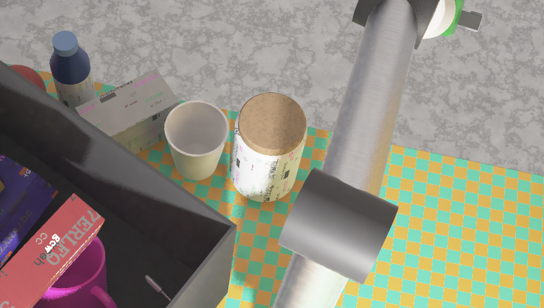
1. Give the depth of the bottle at pixel column 71, row 70 relative to the camera. Round it.
40 inches
2. How far is it from the jar at pixel column 267, row 146 over to the plug at pixel column 156, row 286? Round it.
9 inches
3. Camera distance of the box at pixel column 133, row 111? Round it.
41 inches
4. Let me check the distance from the box at pixel column 133, row 111 to the bottle at pixel column 71, row 70. Round it.
4 inches
5. 30 inches: is the spot at column 231, row 168 farther than that from the camera? True or false?
true
6. The spot at column 310, row 214 is how far from the camera? Round it.
25 inches
7. What distance is the jar at pixel column 267, row 146 from the camera at? Round it.
38 inches
